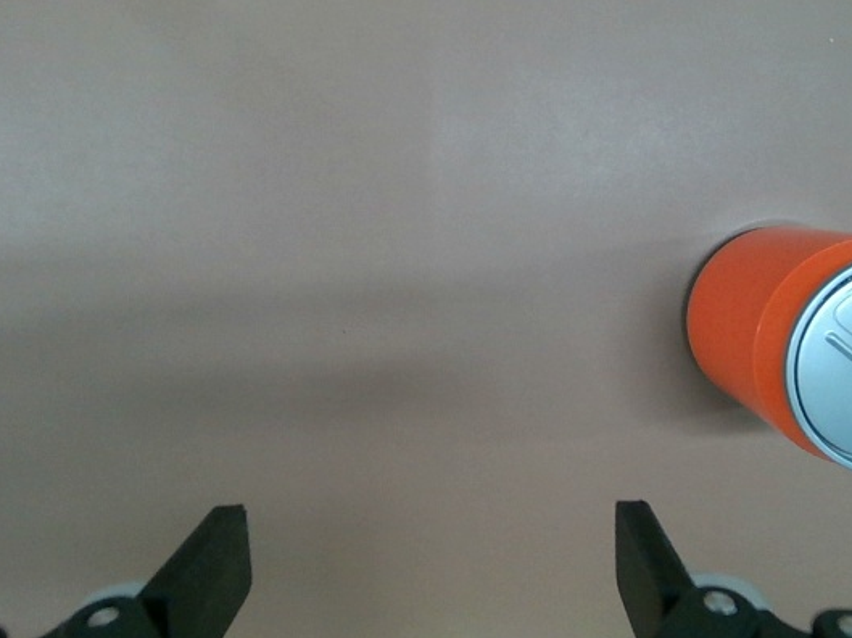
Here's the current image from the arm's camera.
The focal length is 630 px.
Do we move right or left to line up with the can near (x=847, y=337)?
Right, I think.
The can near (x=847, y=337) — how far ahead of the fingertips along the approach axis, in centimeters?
That'd be 26.9cm.
